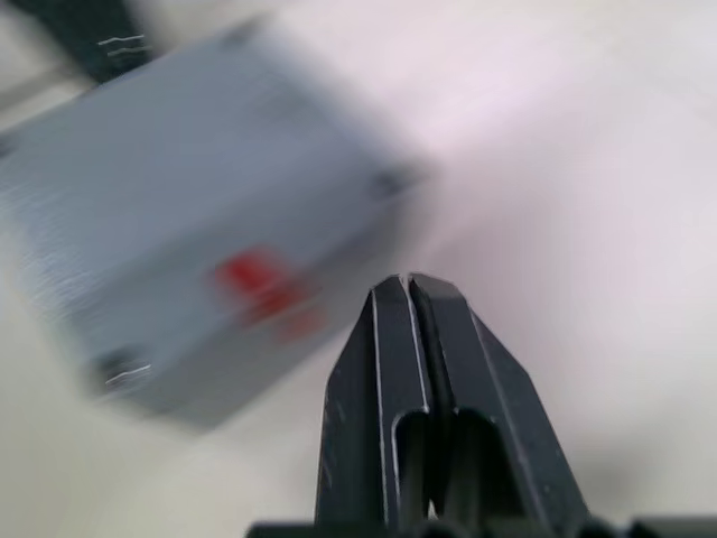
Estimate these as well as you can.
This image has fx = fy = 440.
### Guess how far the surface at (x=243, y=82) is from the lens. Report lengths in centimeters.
about 10.9 cm

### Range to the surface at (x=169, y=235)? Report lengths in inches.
about 3.6 in

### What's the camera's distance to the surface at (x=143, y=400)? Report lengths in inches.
about 3.3 in

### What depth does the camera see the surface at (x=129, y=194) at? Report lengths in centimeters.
about 9.4 cm

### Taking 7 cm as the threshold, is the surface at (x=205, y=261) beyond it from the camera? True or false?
true

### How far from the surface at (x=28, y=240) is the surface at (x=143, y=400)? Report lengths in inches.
about 1.6 in

